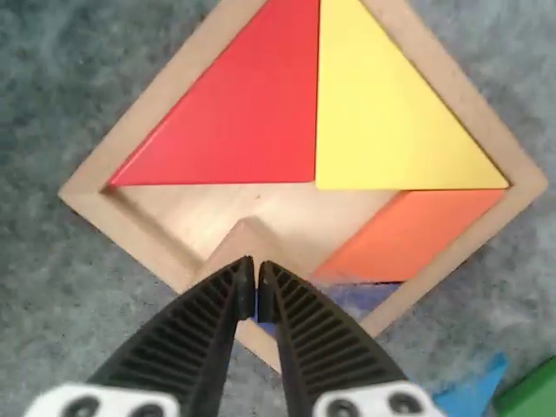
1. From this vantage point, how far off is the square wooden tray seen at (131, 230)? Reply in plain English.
Maybe 13.3 cm.
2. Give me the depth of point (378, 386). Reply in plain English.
It's about 7.7 cm away.
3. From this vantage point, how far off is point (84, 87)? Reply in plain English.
Roughly 12.8 cm.
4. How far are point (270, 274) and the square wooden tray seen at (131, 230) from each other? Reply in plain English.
Looks like 5.1 cm.
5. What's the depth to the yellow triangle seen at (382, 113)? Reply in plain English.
12.7 cm, roughly.
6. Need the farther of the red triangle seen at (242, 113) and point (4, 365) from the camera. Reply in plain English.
point (4, 365)
